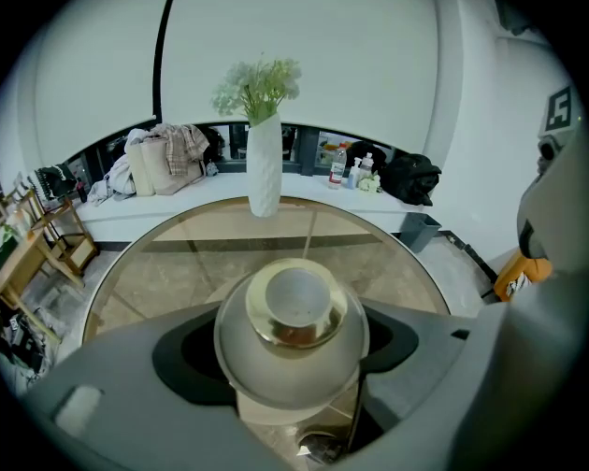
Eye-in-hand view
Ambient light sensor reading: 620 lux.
Input: What's the camera's distance to the white counter at <180, 206>, in millimeters? A rough figure will do. Leave out the unit.
Output: 570
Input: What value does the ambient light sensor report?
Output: The ambient light sensor reports 620 lux.
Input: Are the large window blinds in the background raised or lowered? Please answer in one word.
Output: Lowered
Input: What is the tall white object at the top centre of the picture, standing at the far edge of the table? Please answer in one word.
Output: Vase
Input: Which of point <181, 195> and point <365, 135> is at the front, depth-wise?
Output: point <181, 195>
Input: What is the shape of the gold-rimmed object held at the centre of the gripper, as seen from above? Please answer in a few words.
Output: Round, like a ring
